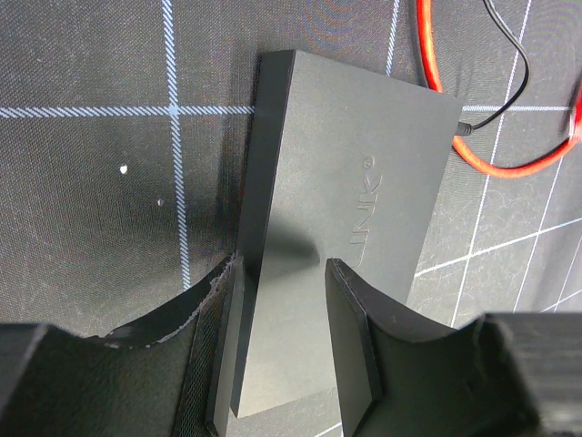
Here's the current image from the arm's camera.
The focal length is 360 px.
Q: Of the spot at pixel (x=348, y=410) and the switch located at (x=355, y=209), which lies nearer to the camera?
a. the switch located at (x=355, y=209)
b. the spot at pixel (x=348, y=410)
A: b
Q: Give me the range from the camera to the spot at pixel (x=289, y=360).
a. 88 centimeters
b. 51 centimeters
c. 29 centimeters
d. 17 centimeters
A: d
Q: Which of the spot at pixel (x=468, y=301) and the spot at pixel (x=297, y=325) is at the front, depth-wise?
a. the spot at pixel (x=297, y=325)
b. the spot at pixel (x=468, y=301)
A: a
